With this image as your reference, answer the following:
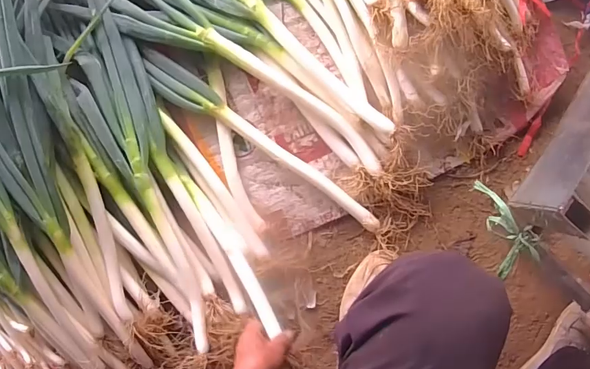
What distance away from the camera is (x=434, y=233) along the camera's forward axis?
2.211 ft

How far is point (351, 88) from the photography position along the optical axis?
2.206 feet

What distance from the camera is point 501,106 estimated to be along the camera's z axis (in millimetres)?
636

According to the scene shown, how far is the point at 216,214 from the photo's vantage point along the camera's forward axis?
0.71m

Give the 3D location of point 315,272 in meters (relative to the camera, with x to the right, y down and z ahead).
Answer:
(0.036, 0.149, 0.714)

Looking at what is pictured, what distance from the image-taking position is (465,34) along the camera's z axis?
549mm

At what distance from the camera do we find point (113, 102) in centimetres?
69.4

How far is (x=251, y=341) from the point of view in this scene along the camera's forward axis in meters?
0.56

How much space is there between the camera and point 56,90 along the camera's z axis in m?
0.65

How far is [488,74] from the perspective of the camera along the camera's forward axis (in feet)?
2.04
